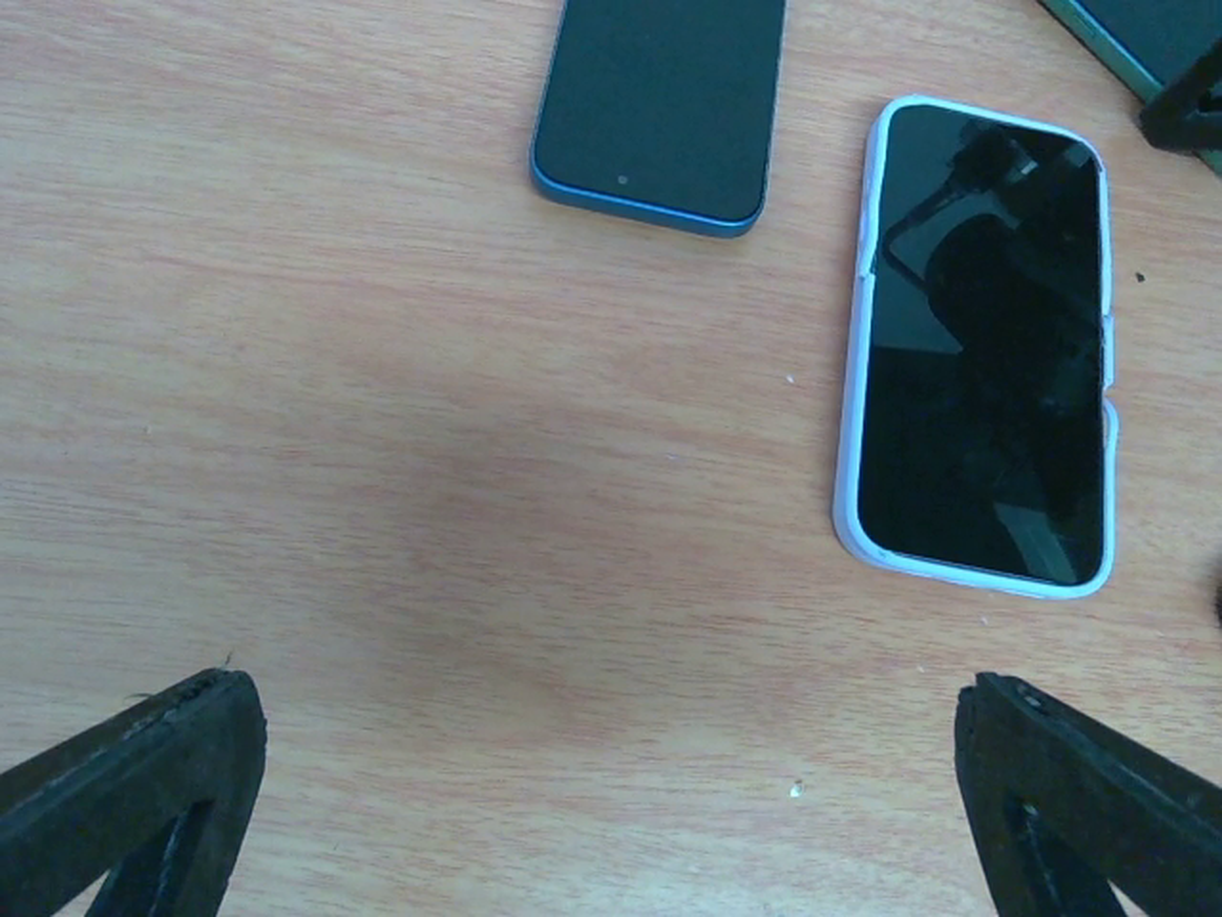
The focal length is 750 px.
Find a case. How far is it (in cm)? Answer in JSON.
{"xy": [860, 543], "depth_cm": 19.6}
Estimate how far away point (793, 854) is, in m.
0.183
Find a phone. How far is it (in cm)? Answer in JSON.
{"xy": [978, 425], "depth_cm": 20.8}
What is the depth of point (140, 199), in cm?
21.1
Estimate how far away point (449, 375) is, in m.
0.207
